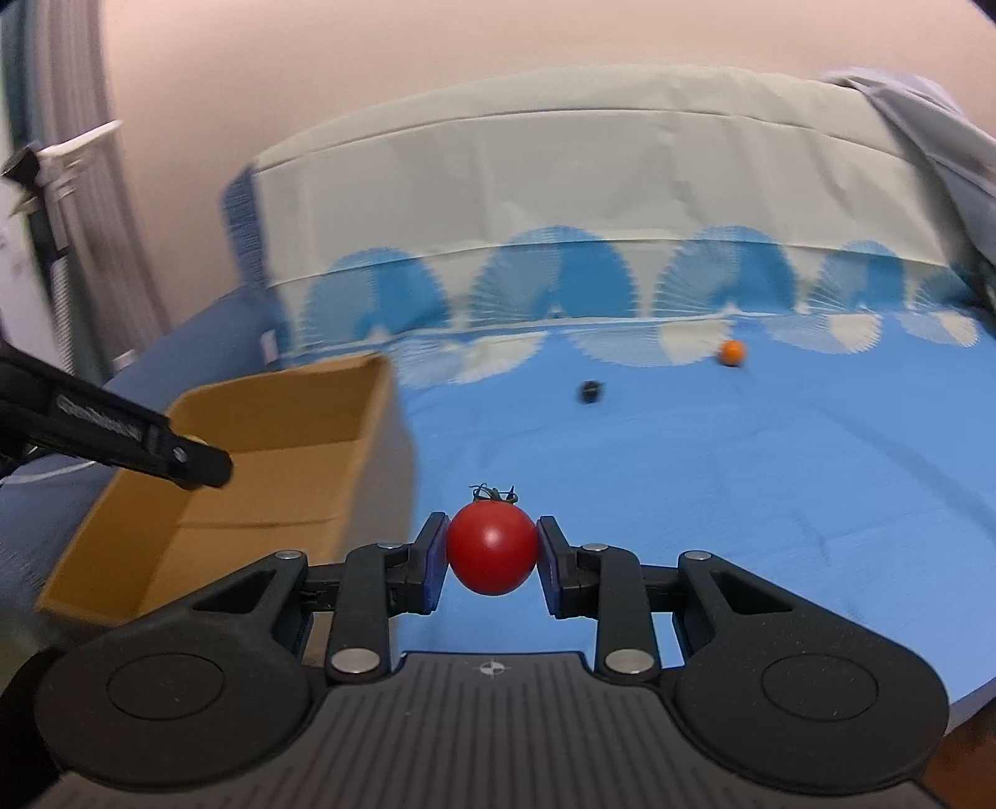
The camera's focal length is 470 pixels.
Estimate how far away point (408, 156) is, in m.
0.653
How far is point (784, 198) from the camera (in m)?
0.606
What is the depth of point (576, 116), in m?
0.608
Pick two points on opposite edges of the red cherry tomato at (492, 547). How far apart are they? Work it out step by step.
Real size ≈ 2.8 cm
Opposite edges: (492, 500), (492, 595)
Size in pixels = 595 - 500 = 95 px
